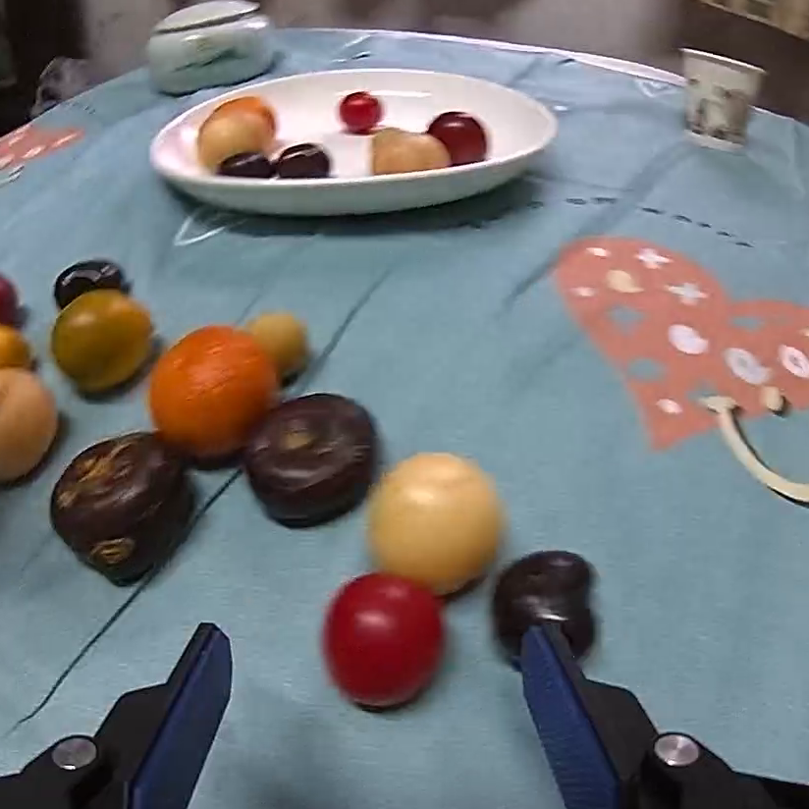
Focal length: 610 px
closer to camera: the paper cup seen at column 721, row 89 or the red round fruit seen at column 383, row 638?
Options: the red round fruit | the paper cup
the red round fruit
How far does the camera sit from the plate seen at column 519, row 125?
Options: 338 millimetres | 240 millimetres | 476 millimetres | 171 millimetres
338 millimetres
For a two-finger grasp, how wide is the red round fruit seen at column 383, row 638?
Options: 28 millimetres | 123 millimetres | 59 millimetres | 13 millimetres
28 millimetres
